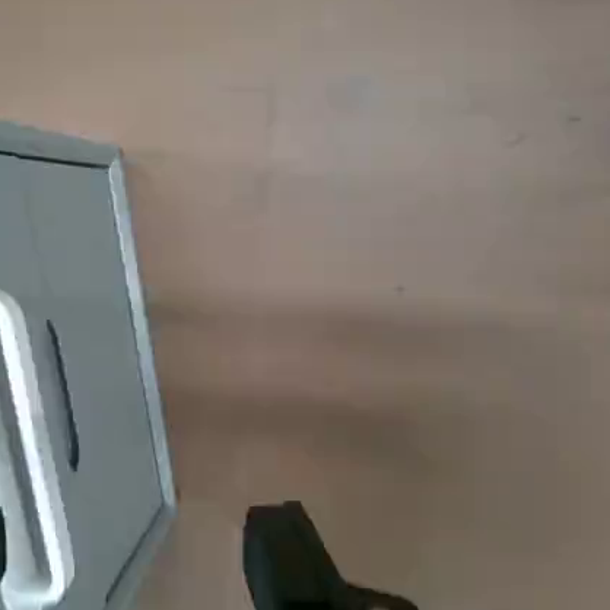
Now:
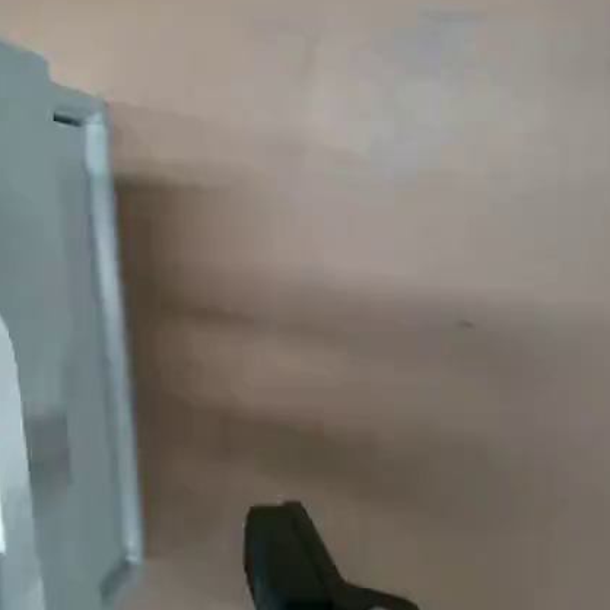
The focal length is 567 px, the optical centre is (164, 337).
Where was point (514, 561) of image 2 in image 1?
[451, 455]
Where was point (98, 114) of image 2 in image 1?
[116, 158]
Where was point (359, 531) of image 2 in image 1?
[341, 451]
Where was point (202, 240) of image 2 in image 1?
[204, 246]
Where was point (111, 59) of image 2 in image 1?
[124, 118]
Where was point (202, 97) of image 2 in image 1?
[195, 142]
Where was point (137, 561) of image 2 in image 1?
[171, 504]
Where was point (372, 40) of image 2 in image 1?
[314, 97]
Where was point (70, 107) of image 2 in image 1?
[101, 157]
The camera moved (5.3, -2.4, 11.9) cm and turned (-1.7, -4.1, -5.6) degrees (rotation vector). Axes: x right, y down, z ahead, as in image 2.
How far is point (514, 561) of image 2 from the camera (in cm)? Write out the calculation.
In image 1: (451, 455)
Lens distortion: small
With the camera's turn undone = (451, 455) rotated by (1.7, 4.1, 5.6) degrees = (489, 472)
Parallax in y = 472 - 561 = -89 px
Pixels from centre = 472 - 337 = 135 px
Depth = (focal length * move down - pixels from centre * move ahead) / parallax = (567 * (-2.4) - 135 * 11.9) / (-89) = (-1360.8 - 1606.5) / (-89) = -2967.3 / (-89) = 33.3 cm
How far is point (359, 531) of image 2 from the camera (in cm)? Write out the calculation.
In image 1: (341, 451)
Lens distortion: small
With the camera's turn undone = (341, 451) rotated by (1.7, 4.1, 5.6) degrees = (374, 455)
Parallax in y = 455 - 531 = -76 px
Pixels from centre = 455 - 337 = 118 px
Depth = (focal length * move down - pixels from centre * move ahead) / parallax = (567 * (-2.4) - 118 * 11.9) / (-76) = (-1360.8 - 1404.2) / (-76) = -2765 / (-76) = 36.4 cm
